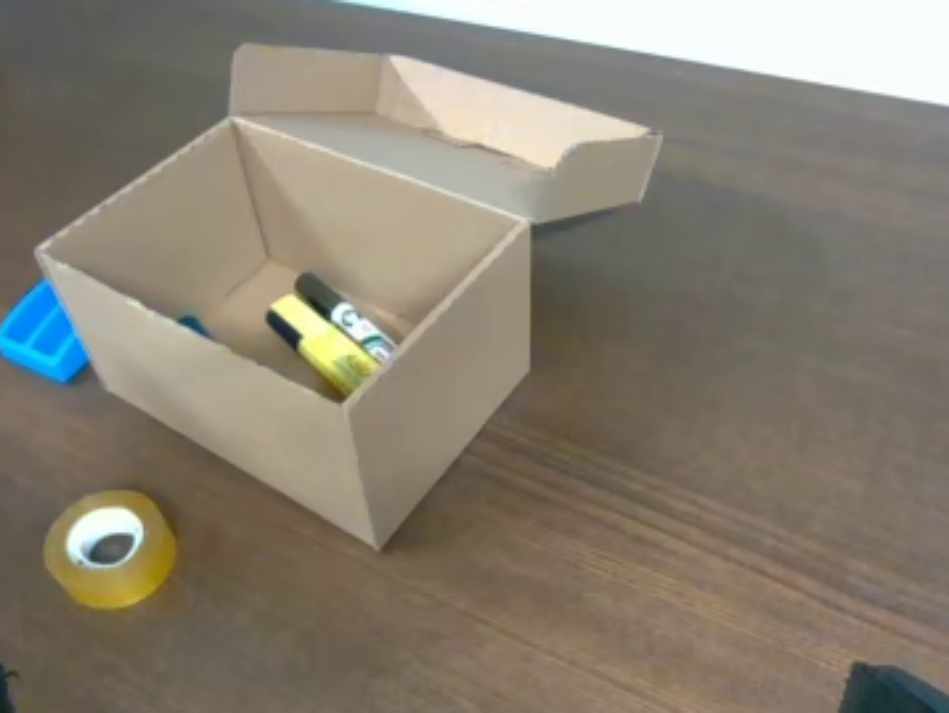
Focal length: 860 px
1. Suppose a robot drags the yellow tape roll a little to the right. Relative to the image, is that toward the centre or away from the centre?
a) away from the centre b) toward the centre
b
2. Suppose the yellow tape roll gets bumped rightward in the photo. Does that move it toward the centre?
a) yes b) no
a
